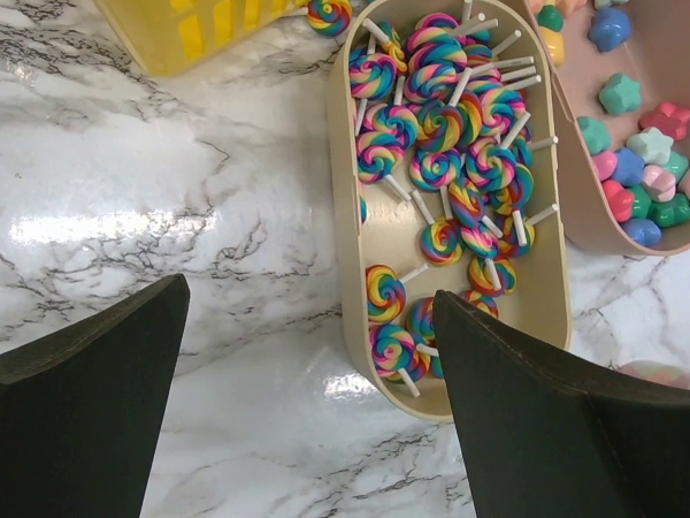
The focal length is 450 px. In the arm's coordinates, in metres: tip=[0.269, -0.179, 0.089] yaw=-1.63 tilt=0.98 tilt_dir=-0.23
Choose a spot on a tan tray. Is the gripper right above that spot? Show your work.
Tan tray: at (537, 310)
Going straight down, the gripper lands at: (275, 297)
Error right in the picture ≈ 0.130 m
Error up in the picture ≈ -0.006 m
Picture right, in the arm's axes = (cos(yaw), sin(yaw)) = (cos(-1.63), sin(-1.63)) = (-0.059, -0.998)
Picture up, in the arm's axes = (-sin(yaw), cos(yaw)) = (0.998, -0.059)
Move = error right × picture right + error up × picture up = 0.130 × (-0.059, -0.998) + (-0.006) × (0.998, -0.059) = (-0.014, -0.129) m
Target = tip + move = (0.269, -0.179) + (-0.014, -0.129) = (0.255, -0.308) m
Distance to move = √((-0.014)² + (-0.129)²) = 0.130 m
Lined up (within 0.02 m)? 0.130 ≥ 0.02, so no
